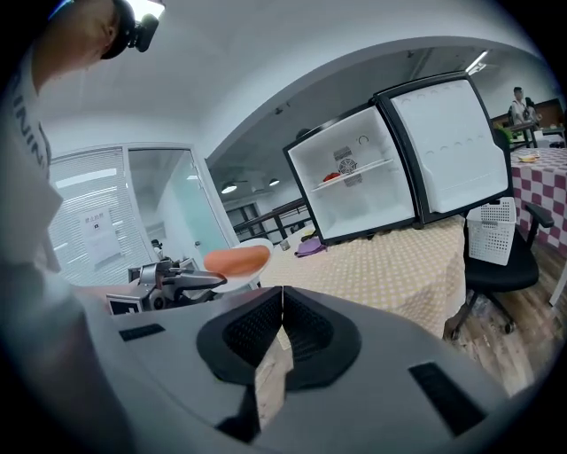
<question>Where along the depth axis is pixel 174,214, counting from the camera? Measure in mm. Return JSON.</question>
<answer>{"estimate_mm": 1564}</answer>
<question>Where along the depth axis is pixel 266,342, counting from the camera? Measure in mm. Return JSON.</question>
<answer>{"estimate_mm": 81}</answer>
<question>Where along the depth axis is pixel 213,236, counting from the camera? Measure in mm. Return JSON.</question>
<answer>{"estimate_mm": 1768}</answer>
<question>Where along the depth axis is pixel 166,220, counting from the camera? Measure in mm. Return JSON.</question>
<answer>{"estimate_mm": 1474}</answer>
<question>Where along the depth axis is pixel 369,144, counting from the camera? Measure in mm. Return JSON.</question>
<answer>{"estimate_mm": 479}</answer>
<question>Where along the depth axis is pixel 360,133, counting from the camera? Measure in mm. Return JSON.</question>
<answer>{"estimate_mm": 479}</answer>
<question>Work out how far pixel 172,290 is from the camera's viewpoint. Measure in mm. Return JSON.</question>
<answer>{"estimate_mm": 166}</answer>
<question>Report the point-to-point distance between pixel 213,236 and pixel 266,342. Measure in mm. Return JSON.</question>
<answer>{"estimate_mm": 1962}</answer>
